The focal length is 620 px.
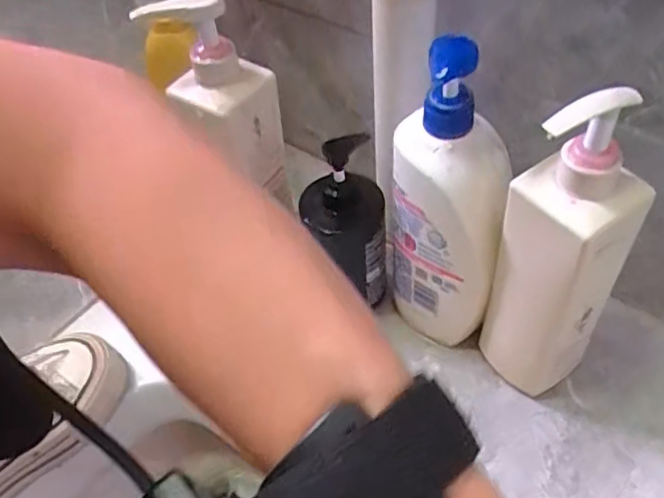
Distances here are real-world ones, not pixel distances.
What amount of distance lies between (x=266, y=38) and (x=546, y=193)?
0.398 metres

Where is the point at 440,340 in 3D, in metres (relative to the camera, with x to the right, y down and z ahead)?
(0.100, 0.085, 0.574)

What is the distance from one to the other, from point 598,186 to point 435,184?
111mm

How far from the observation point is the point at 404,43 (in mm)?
483

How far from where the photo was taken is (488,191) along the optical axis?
17.85 inches

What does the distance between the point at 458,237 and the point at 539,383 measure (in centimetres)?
15.3

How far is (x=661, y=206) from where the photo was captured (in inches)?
18.47

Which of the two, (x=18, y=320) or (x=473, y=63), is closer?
(x=473, y=63)

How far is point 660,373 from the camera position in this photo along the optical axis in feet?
1.768

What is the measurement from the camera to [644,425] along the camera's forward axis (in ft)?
1.697

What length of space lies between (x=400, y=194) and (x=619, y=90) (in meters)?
0.179

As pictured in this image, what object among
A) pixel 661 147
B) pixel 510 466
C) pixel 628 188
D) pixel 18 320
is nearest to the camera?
pixel 628 188

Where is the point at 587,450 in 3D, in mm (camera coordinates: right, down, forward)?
(210, 166, 509)

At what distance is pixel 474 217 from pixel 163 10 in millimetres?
275

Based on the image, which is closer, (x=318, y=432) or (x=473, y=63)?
(x=318, y=432)

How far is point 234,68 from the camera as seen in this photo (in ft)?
1.595

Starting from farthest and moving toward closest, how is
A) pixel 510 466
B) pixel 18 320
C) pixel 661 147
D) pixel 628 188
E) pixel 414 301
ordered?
pixel 18 320 > pixel 414 301 > pixel 510 466 > pixel 661 147 > pixel 628 188

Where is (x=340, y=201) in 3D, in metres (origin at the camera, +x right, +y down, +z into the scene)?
(0.007, -0.040, 0.522)

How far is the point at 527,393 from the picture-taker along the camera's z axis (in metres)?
0.539

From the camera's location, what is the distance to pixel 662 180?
1.490 ft

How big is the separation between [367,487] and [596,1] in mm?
405

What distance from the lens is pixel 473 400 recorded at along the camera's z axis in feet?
1.762

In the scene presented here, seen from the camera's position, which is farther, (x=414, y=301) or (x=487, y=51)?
(x=414, y=301)
